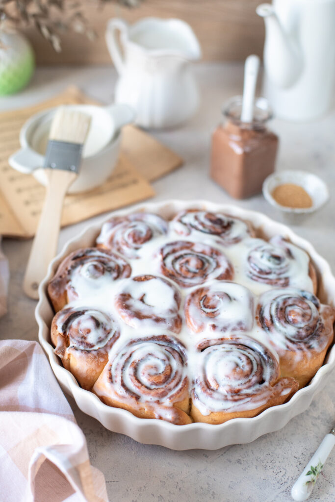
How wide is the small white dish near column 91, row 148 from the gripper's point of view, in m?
0.094 m.
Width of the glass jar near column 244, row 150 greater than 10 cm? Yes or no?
No.
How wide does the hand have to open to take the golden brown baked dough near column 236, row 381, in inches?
3.2 in.
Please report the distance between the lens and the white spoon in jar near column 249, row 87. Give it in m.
0.808 m.
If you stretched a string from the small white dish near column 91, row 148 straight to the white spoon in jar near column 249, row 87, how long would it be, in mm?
188 mm.
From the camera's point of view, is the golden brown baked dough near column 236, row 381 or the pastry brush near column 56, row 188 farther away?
The pastry brush.
